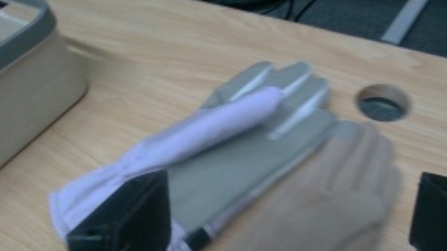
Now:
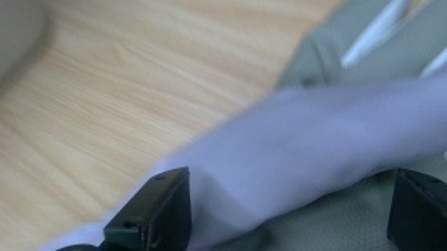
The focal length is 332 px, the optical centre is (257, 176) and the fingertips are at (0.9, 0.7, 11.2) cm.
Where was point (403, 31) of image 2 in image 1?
[261, 85]
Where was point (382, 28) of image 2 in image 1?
[253, 84]
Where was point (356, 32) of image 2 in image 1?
[240, 87]
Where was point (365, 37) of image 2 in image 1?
[244, 88]
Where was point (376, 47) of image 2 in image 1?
[244, 93]
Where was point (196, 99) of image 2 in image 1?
[162, 121]
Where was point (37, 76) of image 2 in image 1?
[79, 112]
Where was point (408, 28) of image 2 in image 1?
[260, 84]
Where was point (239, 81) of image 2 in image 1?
[184, 112]
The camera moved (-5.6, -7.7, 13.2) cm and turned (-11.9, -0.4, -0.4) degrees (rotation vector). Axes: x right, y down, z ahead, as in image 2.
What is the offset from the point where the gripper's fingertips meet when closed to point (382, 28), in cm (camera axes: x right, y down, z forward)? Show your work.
In image 1: (253, 84)
Lens distortion: small
With the camera's turn undone = (253, 84) rotated by (11.9, 0.4, 0.4) degrees = (256, 4)
Parallax in x = 256 − 382 = -126 px
Pixels from centre = 256 − 257 = -1 px
Depth = (focal length × move right − pixels from centre × move ahead) / parallax = (332 × (-5.6) − (-1) × 13.2) / (-126) = (-1859.2 − (-13.2)) / (-126) = -1846 / (-126) = 14.7 cm
Right of the camera = (x − centre x) × depth / focal length = (382 − 257) × 14.7 / 332 = 5.5 cm
Down from the camera = (y − centre y) × depth / focal length = (28 − 176) × 14.7 / 332 = -6.6 cm
From the fingertips = (right, down, depth) − fingertips = (5.5, -6.6, 14.7) − (0.9, 0.7, 11.2) = (4.6, -7.3, 3.5) cm
Between the fingers? no
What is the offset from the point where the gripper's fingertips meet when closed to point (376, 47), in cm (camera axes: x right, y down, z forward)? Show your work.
In image 1: (244, 93)
Lens distortion: small
With the camera's turn undone = (244, 93) rotated by (11.9, 0.4, 0.4) degrees = (246, 14)
Parallax in x = 246 − 376 = -130 px
Pixels from centre = 246 − 257 = -11 px
Depth = (focal length × move right − pixels from centre × move ahead) / parallax = (332 × (-5.6) − (-11) × 13.2) / (-130) = (-1859.2 − (-145.2)) / (-130) = -1714 / (-130) = 13.2 cm
Right of the camera = (x − centre x) × depth / focal length = (376 − 257) × 13.2 / 332 = 4.7 cm
Down from the camera = (y − centre y) × depth / focal length = (47 − 176) × 13.2 / 332 = -5.1 cm
From the fingertips = (right, down, depth) − fingertips = (4.7, -5.1, 13.2) − (0.9, 0.7, 11.2) = (3.8, -5.8, 2.0) cm
Between the fingers? no
